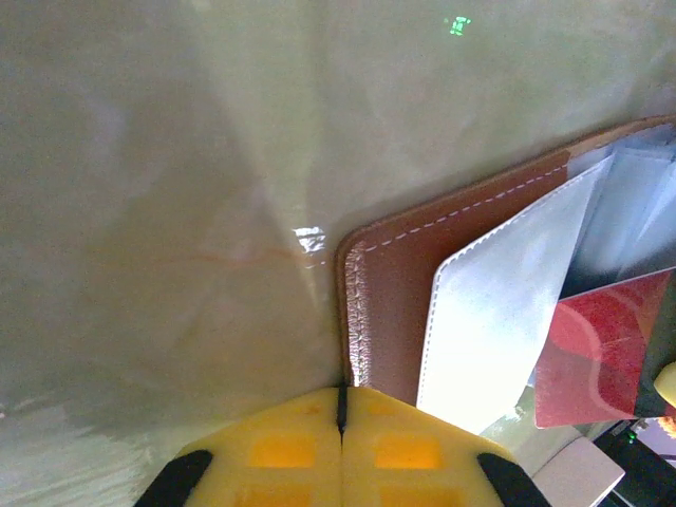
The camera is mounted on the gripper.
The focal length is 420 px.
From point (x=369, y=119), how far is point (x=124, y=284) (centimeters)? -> 3.9 centimeters
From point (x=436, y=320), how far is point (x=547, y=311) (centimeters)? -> 5.2 centimeters
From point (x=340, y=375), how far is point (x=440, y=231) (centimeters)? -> 3.8 centimeters
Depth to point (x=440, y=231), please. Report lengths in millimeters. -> 78 millimeters
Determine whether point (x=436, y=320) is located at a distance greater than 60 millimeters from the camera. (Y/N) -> Y
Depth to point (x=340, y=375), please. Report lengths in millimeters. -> 90 millimeters
